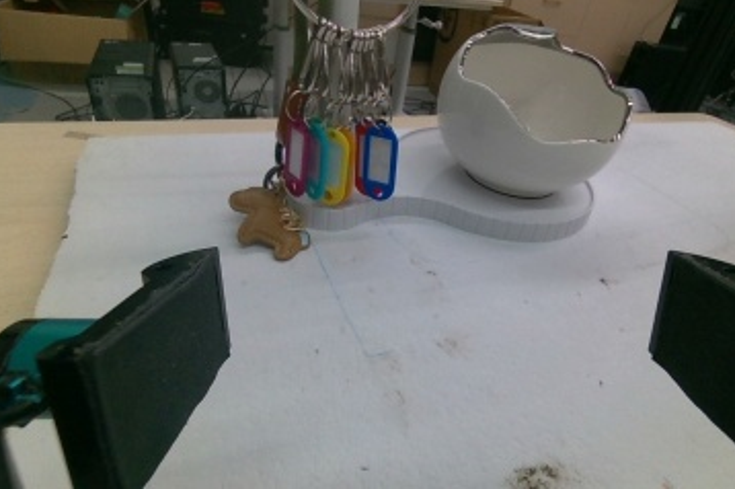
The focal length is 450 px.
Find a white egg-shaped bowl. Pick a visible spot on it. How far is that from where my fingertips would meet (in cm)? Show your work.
Where the fingertips would meet: pixel (432, 271), depth ≈ 11.4 cm
White egg-shaped bowl: pixel (530, 103), depth ≈ 37.4 cm
Ahead = object depth - fingertip depth = 37.4 - 11.4 = 26.0 cm
Right of the fingertips ≈ 10.5 cm
Down from the fingertips ≈ -12.4 cm
Distance = √(ahead² + right² + down²) = √(26.0² + 10.5² + (-12.4)²) = 30.7 cm
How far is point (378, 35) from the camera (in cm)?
24.4
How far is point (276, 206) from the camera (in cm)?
27.4
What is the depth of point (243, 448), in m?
0.165
